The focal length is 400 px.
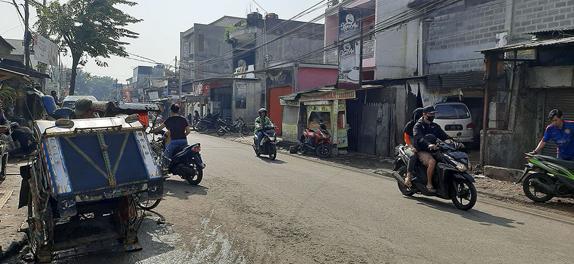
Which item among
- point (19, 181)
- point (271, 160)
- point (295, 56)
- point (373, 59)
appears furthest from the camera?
point (295, 56)

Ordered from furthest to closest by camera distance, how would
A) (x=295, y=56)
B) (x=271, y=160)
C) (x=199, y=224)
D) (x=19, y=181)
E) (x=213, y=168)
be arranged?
1. (x=295, y=56)
2. (x=271, y=160)
3. (x=213, y=168)
4. (x=19, y=181)
5. (x=199, y=224)

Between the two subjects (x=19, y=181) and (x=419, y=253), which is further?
(x=19, y=181)

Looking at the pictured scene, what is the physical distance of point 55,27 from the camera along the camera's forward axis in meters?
23.8

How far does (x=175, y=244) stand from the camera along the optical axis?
486 cm

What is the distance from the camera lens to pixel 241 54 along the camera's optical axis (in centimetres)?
3559

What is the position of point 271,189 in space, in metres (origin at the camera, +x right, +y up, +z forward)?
(-0.31, -1.17, 8.13)

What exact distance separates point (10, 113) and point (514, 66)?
53.3 feet

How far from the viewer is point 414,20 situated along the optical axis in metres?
20.2

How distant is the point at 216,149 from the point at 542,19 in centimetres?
1352

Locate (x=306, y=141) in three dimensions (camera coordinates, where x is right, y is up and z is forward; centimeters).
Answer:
(76, -39, 1581)

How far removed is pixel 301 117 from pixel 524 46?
1014cm

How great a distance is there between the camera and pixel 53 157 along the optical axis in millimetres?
4152

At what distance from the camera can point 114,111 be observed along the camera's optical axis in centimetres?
827

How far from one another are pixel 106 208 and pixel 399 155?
5494 mm

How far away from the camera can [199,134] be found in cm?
2714

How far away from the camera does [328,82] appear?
2544 cm

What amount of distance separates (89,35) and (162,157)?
19.3 meters

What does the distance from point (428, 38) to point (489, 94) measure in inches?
343

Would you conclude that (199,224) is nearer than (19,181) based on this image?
Yes

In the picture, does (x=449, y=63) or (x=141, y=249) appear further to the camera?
(x=449, y=63)

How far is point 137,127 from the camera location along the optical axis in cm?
488

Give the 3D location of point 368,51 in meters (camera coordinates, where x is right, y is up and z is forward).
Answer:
(4.90, 4.85, 23.83)
